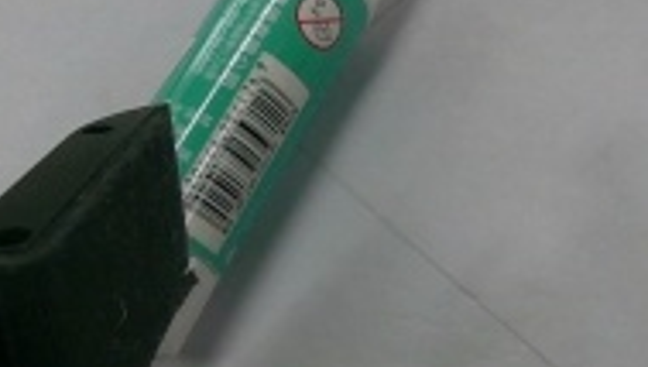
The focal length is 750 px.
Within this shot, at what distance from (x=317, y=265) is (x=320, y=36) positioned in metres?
0.040

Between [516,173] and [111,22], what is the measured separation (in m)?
0.094

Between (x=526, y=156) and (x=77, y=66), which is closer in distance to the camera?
(x=526, y=156)

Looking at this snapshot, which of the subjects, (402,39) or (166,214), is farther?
(402,39)

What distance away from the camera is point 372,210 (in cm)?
13.5

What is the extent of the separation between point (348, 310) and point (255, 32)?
0.049 meters

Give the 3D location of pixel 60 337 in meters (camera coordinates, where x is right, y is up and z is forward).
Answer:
(-0.026, -0.015, 0.075)

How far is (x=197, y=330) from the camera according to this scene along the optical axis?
0.131m

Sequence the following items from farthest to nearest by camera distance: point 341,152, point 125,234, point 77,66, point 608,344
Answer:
point 77,66, point 341,152, point 608,344, point 125,234

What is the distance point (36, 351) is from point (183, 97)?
0.058 m

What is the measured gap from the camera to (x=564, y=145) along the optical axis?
133mm

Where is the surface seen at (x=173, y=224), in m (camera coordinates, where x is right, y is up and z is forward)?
(-0.020, -0.006, 0.104)

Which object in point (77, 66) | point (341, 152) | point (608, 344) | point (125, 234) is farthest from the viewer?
point (77, 66)

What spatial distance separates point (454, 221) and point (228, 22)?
0.169ft

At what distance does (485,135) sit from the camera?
0.137 m

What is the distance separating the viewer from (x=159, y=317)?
0.326 feet

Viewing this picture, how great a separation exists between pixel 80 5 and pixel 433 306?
106 millimetres

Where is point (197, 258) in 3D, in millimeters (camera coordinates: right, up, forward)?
(-19, -12, 118)

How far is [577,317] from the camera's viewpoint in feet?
0.389

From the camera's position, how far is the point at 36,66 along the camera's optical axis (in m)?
0.167

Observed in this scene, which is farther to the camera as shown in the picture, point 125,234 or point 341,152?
point 341,152

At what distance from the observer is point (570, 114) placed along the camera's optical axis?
136 millimetres

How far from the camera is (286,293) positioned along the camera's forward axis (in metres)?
0.131
